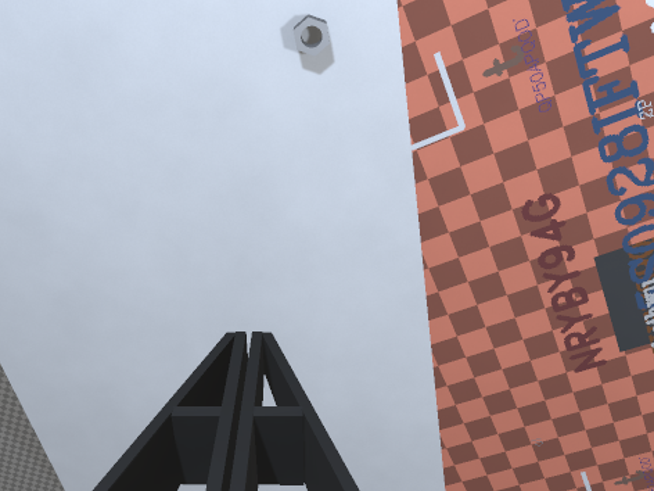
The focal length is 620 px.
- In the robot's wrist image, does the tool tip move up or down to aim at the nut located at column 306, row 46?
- Up
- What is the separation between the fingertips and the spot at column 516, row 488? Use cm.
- 31.2 cm
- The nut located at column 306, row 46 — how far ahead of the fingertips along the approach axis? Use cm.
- 15.6 cm
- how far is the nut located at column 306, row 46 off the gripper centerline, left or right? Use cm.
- Right 1.1 cm
